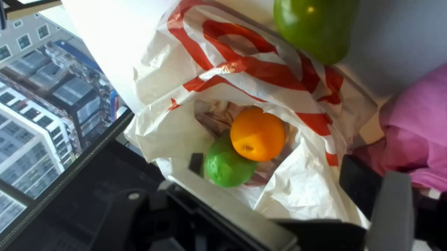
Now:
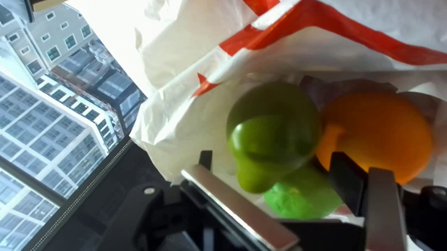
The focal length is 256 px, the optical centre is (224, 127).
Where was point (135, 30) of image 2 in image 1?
[132, 68]
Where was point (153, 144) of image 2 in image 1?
[142, 136]
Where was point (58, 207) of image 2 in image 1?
[20, 207]
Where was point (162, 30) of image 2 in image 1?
[151, 72]
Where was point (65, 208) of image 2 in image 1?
[30, 207]
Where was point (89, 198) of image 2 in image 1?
[55, 198]
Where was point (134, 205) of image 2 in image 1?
on the gripper
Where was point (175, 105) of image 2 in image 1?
[157, 113]
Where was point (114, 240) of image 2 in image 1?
on the gripper
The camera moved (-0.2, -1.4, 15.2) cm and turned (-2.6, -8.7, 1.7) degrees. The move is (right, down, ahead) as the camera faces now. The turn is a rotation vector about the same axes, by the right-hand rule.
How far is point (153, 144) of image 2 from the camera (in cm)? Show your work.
Match in image 1: (142, 136)
Lens distortion: small
Corrected for the turn = (142, 136) rotated by (2.6, 8.7, -1.7) degrees = (183, 126)
Parallax in x = 183 − 153 = 30 px
Pixels from centre = 183 − 224 = -41 px
Depth = (focal length × move right − pixels from centre × move ahead) / parallax = (256 × (-0.2) − (-41) × 15.2) / 30 = (-51.2 − (-623.2)) / 30 = 572 / 30 = 19.1 cm
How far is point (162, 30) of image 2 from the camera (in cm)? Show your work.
Match in image 1: (151, 72)
Lens distortion: small
Corrected for the turn = (151, 72) rotated by (2.6, 8.7, -1.7) degrees = (189, 63)
Parallax in y = 63 − 30 = 33 px
Pixels from centre = 63 − 127 = -64 px
Depth = (focal length × move down − pixels from centre × move ahead) / parallax = (256 × (-1.4) − (-64) × 15.2) / 33 = (-358.4 − (-972.8)) / 33 = 614.4 / 33 = 18.6 cm
